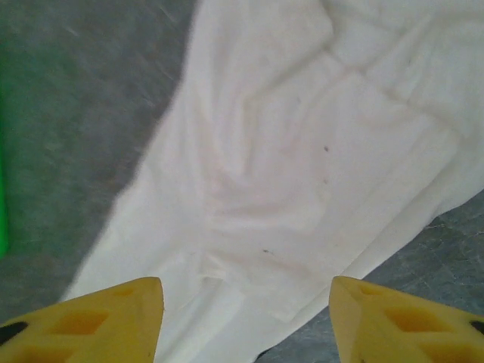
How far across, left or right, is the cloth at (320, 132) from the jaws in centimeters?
right: 5.6
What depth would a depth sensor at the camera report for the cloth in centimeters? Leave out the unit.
22.0
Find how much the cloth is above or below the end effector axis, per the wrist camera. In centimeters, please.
up: 0.7
